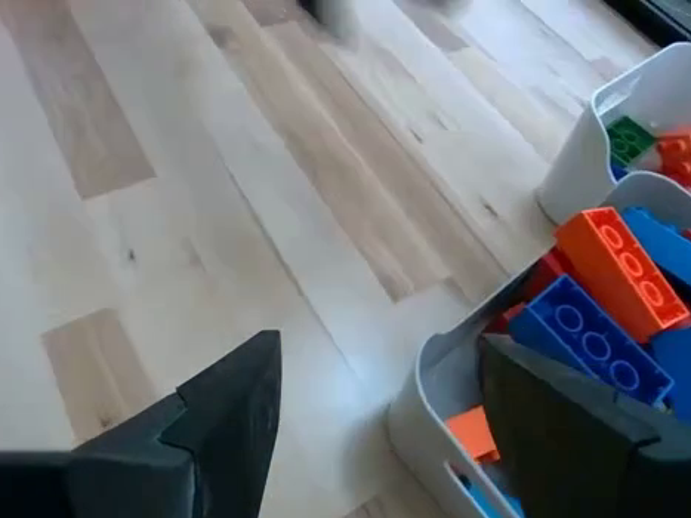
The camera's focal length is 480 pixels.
If I flick the orange block at pixel x=619, y=274 sideways toward whichever left-or-right border of the image is closest, does it go left or right?
[A] right [B] left
A
In a 1x2 grid whose cells are indexed by increasing x, which cell contains the green block at pixel x=632, y=139, column 0 or column 1?
[A] column 1 [B] column 0
A
Would nudging the orange block at pixel x=619, y=274 a little to the right in the camera's view make the gap between the orange block at pixel x=619, y=274 and the gripper larger or smaller?
[A] smaller [B] larger
B
